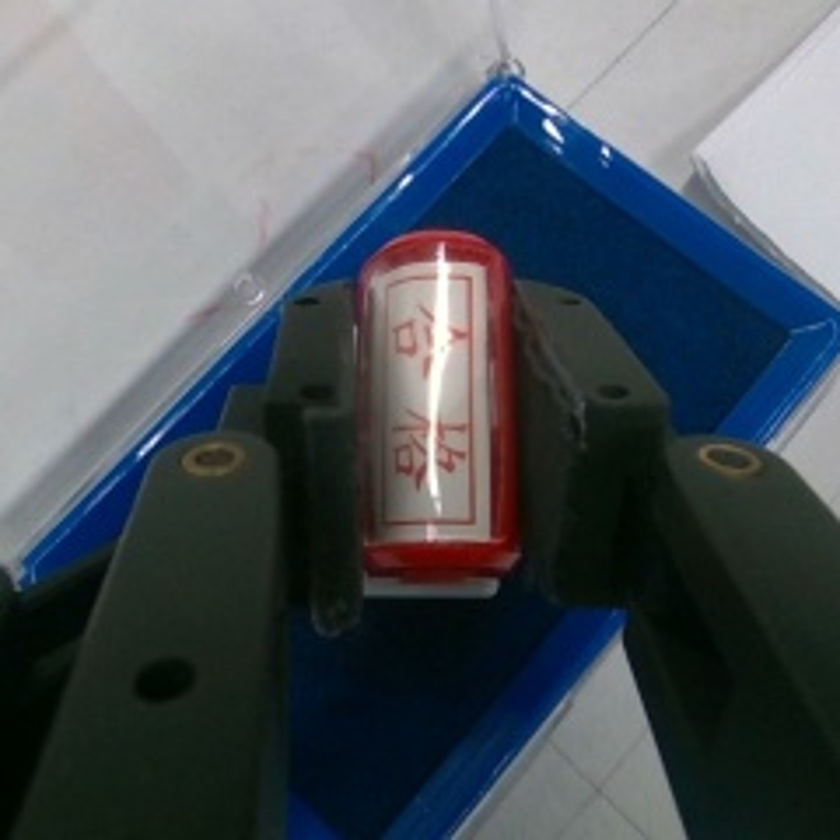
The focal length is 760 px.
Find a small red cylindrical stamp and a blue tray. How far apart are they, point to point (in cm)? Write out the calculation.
Small red cylindrical stamp: at (435, 386), depth: about 10.2 cm
Blue tray: at (425, 694), depth: about 12.3 cm
Gap in the image plane: about 4.9 cm
Depth gap = 12.3 - 10.2 = 2.1 cm
Straight-line distance = sqrt(gap in the image plane^2 + depth gap^2) = sqrt(4.9^2 + 2.1^2) = 5.3 cm
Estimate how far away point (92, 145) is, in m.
0.167
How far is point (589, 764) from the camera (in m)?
0.133
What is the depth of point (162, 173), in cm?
16.5
